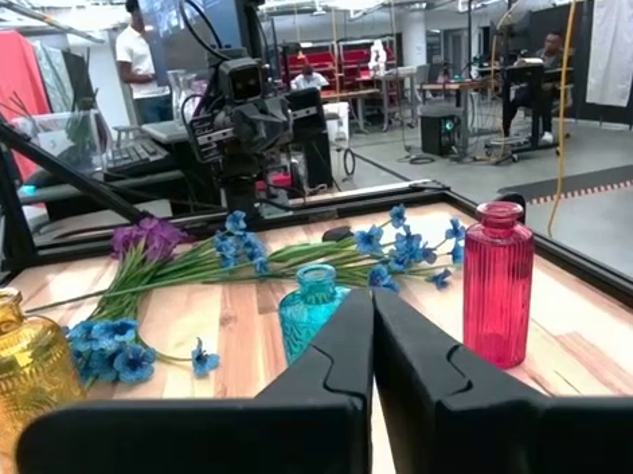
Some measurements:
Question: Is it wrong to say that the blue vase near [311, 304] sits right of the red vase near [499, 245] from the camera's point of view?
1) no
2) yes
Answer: 2) yes

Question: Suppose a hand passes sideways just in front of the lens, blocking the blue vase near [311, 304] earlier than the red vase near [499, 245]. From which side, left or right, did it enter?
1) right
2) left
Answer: 2) left

